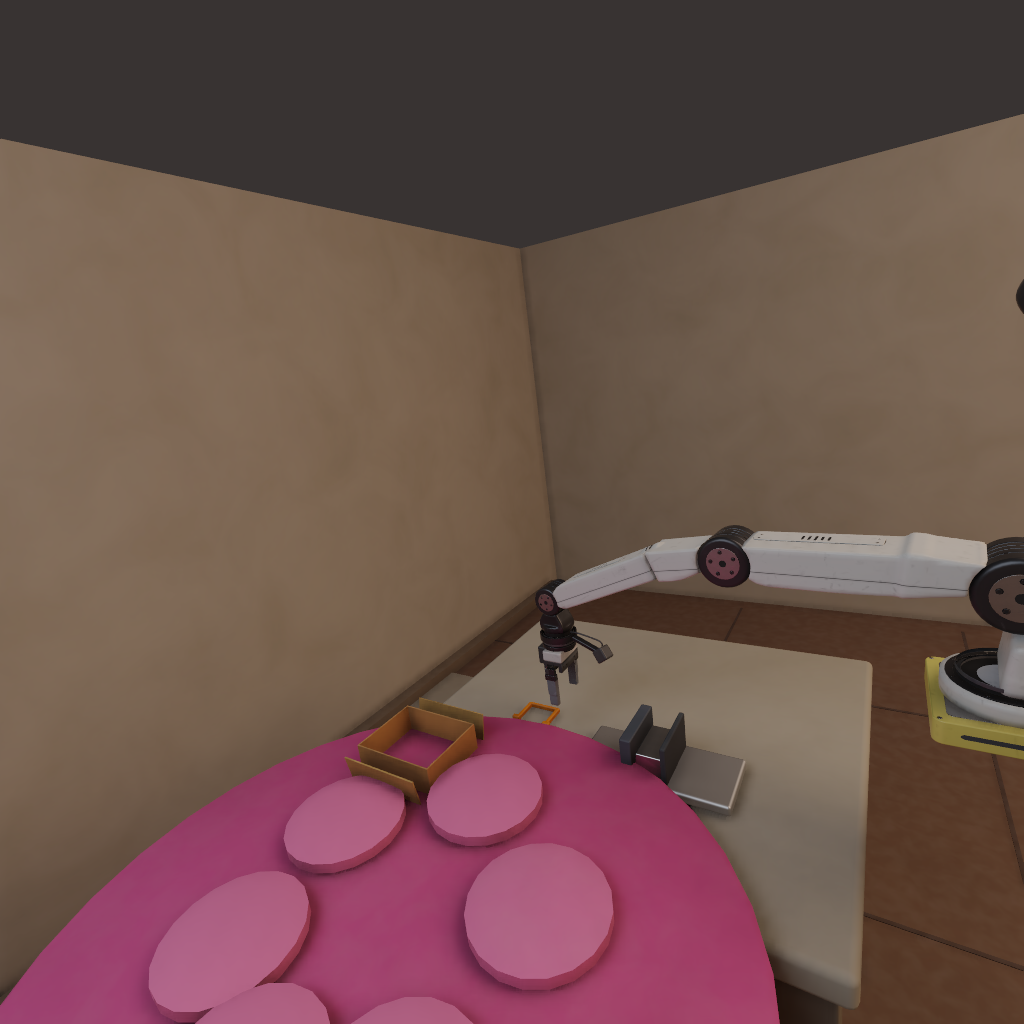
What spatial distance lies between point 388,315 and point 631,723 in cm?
220.4

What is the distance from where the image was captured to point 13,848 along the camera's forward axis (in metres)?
1.512

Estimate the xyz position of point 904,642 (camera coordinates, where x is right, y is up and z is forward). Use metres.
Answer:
(1.863, -0.619, 2.714)

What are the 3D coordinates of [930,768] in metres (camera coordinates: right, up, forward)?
(1.413, -0.866, 1.931)

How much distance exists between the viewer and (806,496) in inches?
119.56

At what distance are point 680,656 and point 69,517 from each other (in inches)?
66.23

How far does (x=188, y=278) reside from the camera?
73.15 inches

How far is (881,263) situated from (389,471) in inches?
96.26

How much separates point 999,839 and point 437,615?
88.45 inches

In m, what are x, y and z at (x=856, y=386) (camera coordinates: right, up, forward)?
(1.680, 0.612, 2.789)

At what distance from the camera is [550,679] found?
1060mm

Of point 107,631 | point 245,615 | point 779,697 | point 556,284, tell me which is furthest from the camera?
point 556,284

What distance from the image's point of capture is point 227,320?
1971 mm

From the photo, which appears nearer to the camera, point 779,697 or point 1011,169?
point 779,697

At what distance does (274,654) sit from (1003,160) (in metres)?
3.496

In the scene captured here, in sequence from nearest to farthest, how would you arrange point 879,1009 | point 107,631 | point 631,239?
point 879,1009, point 107,631, point 631,239

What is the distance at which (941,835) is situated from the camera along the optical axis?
1.675 meters

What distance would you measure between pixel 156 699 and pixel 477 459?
1902 millimetres

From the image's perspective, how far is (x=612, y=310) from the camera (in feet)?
10.903

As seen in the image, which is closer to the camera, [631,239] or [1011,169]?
[1011,169]

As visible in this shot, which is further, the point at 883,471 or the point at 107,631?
the point at 883,471

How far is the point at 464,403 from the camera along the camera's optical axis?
10.160 feet

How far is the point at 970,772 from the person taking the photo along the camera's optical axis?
189.2 cm
